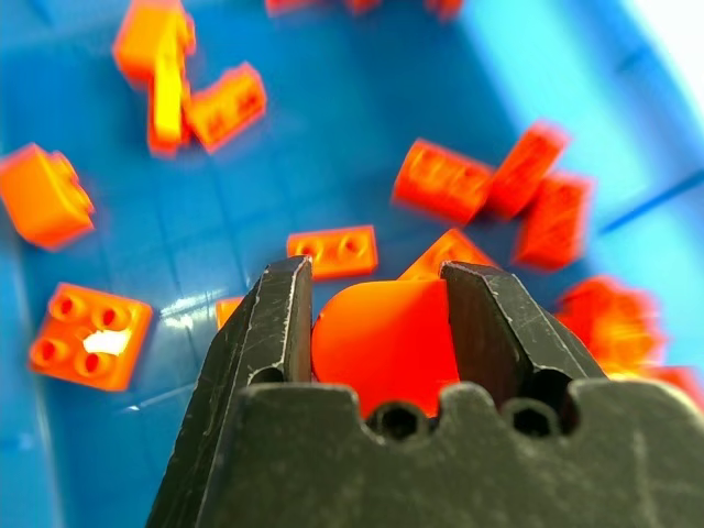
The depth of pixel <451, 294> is 11 centimetres.
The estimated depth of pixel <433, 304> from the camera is 11 centimetres.
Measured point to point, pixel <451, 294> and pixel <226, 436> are 7 centimetres apart.
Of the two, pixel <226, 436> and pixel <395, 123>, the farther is pixel <395, 123>.
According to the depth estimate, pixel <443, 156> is 17 centimetres from the camera.
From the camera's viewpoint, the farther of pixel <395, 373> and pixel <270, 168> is pixel <270, 168>.
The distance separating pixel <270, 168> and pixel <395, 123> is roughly 6 centimetres.
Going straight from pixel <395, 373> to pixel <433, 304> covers 2 centimetres.
